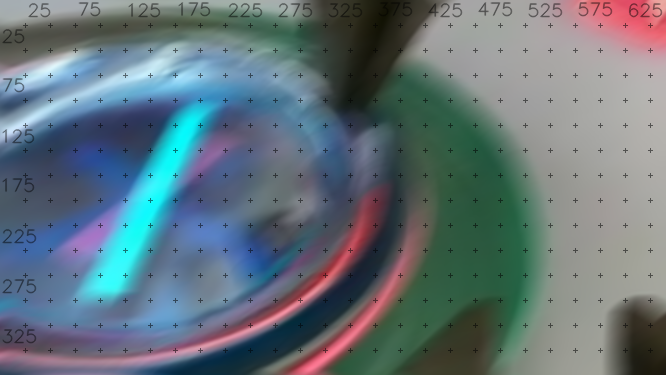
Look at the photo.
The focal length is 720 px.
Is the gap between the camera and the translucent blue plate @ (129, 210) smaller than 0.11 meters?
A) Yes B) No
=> B
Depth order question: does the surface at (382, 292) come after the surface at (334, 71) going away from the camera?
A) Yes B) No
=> B
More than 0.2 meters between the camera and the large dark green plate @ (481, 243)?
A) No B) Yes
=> B
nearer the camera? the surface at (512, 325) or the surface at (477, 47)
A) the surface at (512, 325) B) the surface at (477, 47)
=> A
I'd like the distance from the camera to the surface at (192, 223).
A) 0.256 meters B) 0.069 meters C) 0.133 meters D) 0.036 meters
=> A
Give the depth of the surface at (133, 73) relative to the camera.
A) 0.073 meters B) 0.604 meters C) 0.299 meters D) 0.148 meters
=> C
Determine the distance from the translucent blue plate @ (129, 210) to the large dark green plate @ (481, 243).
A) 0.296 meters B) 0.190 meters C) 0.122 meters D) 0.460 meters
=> C
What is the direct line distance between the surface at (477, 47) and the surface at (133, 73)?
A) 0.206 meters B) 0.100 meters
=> A
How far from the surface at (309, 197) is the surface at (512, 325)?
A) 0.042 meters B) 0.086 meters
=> B
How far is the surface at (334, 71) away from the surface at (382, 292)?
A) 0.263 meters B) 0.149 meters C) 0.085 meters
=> C
